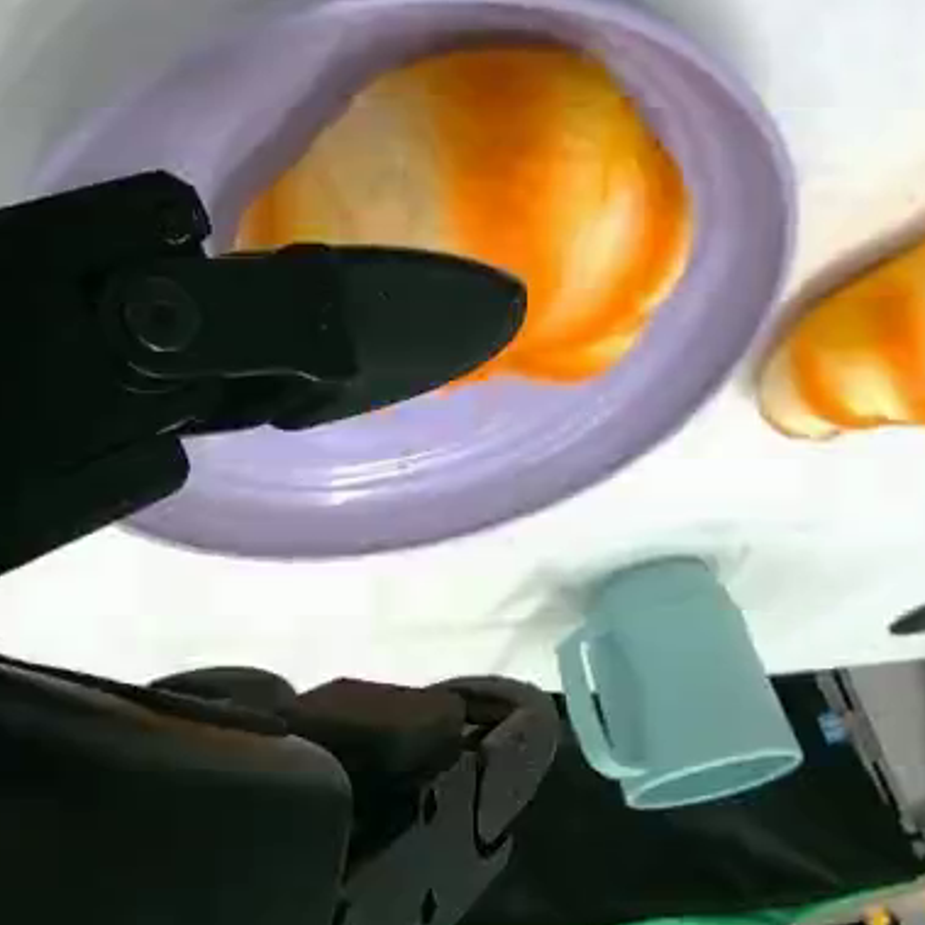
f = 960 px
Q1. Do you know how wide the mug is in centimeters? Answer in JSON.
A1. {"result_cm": 9}

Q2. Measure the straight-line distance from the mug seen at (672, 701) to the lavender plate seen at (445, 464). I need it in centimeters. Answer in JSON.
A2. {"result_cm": 16}

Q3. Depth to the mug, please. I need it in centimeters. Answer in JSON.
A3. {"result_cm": 40}

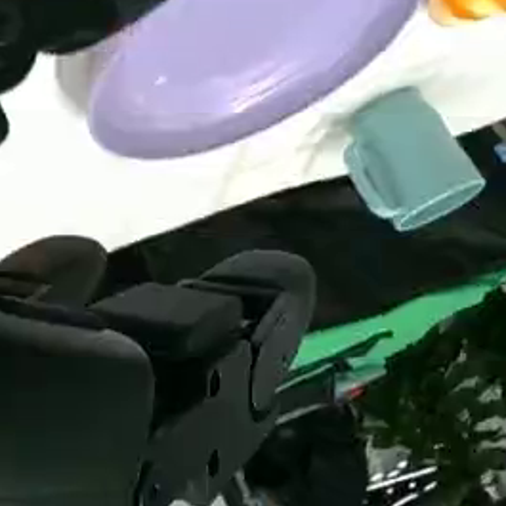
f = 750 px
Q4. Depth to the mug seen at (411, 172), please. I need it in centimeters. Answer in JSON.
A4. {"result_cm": 57}

